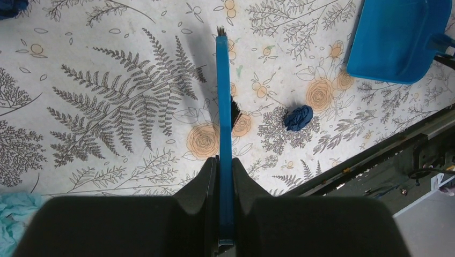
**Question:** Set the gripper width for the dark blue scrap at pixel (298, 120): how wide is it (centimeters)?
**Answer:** Probably around 2.2 cm.

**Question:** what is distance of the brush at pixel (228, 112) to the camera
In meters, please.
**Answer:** I'd estimate 0.149 m.

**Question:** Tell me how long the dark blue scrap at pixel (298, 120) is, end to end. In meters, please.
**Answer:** I make the dark blue scrap at pixel (298, 120) about 0.034 m.

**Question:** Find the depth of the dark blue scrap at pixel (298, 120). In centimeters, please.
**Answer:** I'd estimate 25.8 cm.

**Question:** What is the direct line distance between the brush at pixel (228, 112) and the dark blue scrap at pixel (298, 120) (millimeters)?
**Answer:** Best guess: 134 mm.

